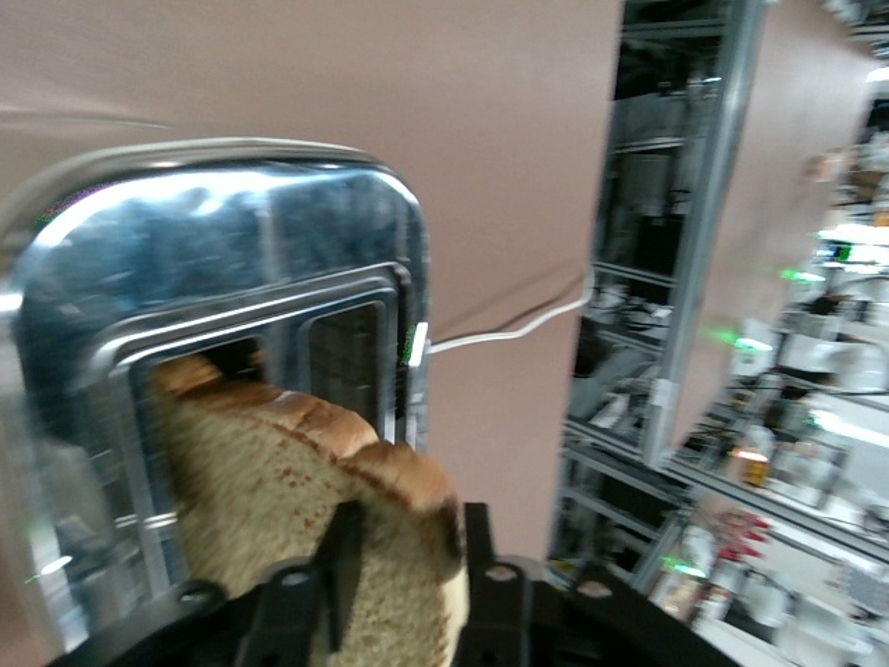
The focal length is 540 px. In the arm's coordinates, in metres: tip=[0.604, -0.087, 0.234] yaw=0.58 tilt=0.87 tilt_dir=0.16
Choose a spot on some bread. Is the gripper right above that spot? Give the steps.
Bread: pixel (264, 459)
Spot straight below the gripper: (123, 328)
Offset right in the picture ≈ -0.025 m (measured in the arm's xy plane; from this camera angle, the point appears right of the landing spot)
Offset up in the picture ≈ 0.024 m (measured in the arm's xy plane; from this camera angle, the point appears below the landing spot)
Picture right, in the arm's axes = (cos(yaw), sin(yaw)) = (cos(0.58), sin(0.58)) = (0.836, 0.548)
Picture up, in the arm's axes = (-sin(yaw), cos(yaw)) = (-0.548, 0.836)
Move = offset right · picture right + offset up · picture up = -0.025 · (0.836, 0.548) + 0.024 · (-0.548, 0.836) = (-0.034, 0.006) m
Target = tip + move = (0.604, -0.087) + (-0.034, 0.006) = (0.570, -0.081) m
Length of the move = √((-0.034)² + 0.006²) = 0.035 m
Lined up (within 0.02 m)? 0.035 ≥ 0.02, so no
